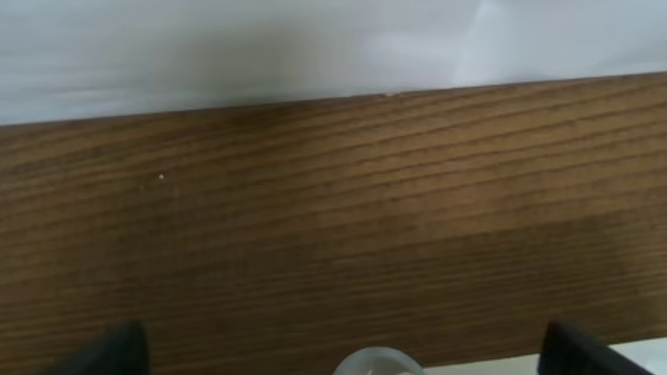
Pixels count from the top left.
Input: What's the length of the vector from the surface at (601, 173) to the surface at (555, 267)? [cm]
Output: 5.8
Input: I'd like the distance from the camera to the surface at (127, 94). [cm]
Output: 24.5
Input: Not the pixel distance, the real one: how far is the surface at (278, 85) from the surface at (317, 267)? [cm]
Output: 9.4
